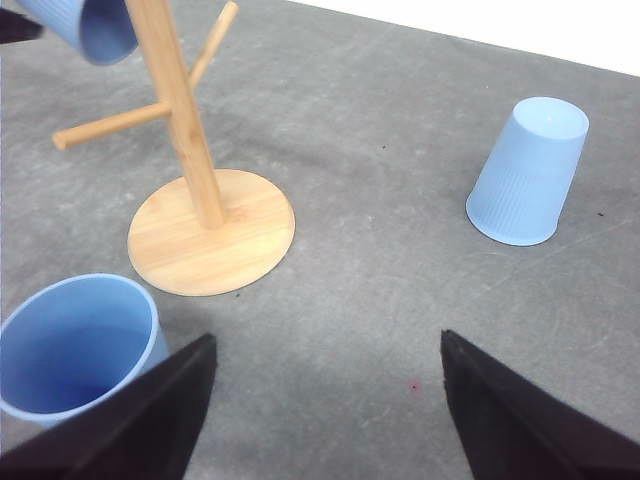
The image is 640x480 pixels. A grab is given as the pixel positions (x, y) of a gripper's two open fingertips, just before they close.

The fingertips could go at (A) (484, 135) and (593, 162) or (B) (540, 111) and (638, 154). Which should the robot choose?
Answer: A

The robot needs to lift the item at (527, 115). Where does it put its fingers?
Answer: [[484, 139], [590, 170]]

